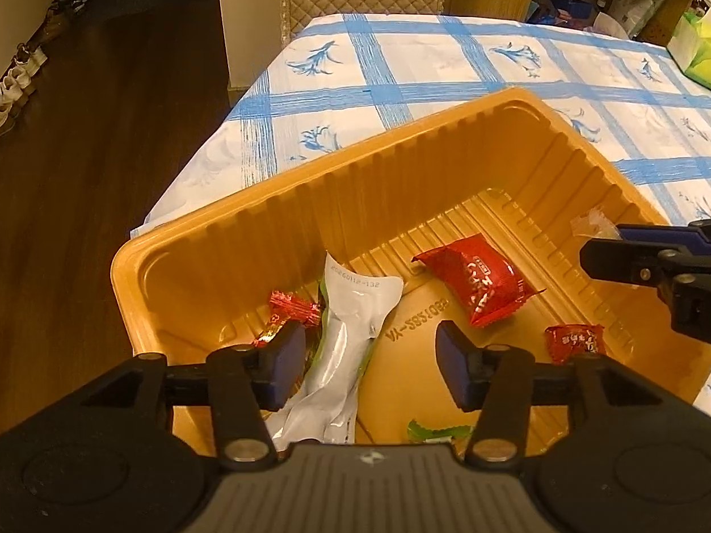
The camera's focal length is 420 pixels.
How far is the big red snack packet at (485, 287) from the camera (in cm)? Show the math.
Actual span ≈ 5.1 cm
Edge pixels: (447, 244), (510, 314)
Apparent span = √((510 − 447)² + (314 − 244)²) = 94 px
Depth = focal length × actual span ÷ apparent span = 420 × 5.1 ÷ 94 = 22.8 cm
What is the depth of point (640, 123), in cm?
38.2
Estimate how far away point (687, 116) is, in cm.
41.4
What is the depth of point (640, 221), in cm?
21.8
